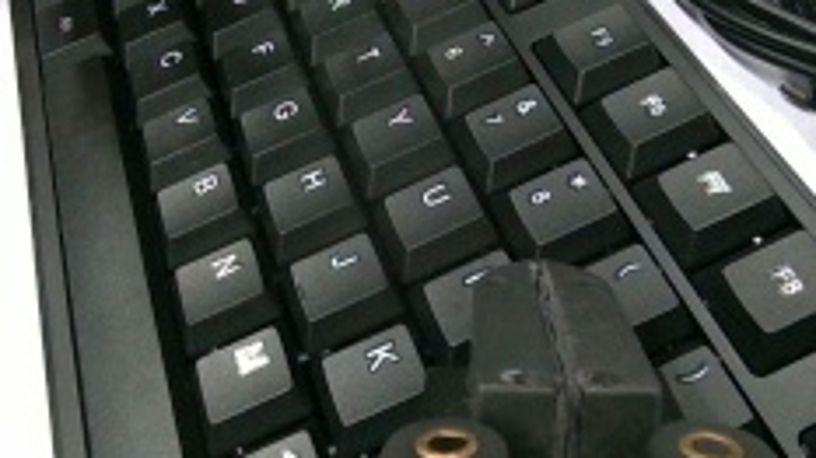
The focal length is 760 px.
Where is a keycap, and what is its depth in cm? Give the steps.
Location: (786, 302)
Edge pixels: (757, 250), (812, 351)
Size in pixels = sqrt((812 - 757)^2 + (351 - 250)^2) = 115 px
Physical size: about 1.6 cm
Depth = focal length * physical size / size in pixels = 760 * 1.6 / 115 = 10.6 cm
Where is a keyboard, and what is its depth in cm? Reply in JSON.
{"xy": [369, 99], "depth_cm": 14.4}
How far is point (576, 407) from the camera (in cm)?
7.2
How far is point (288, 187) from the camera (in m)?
0.137
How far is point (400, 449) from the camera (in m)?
0.068
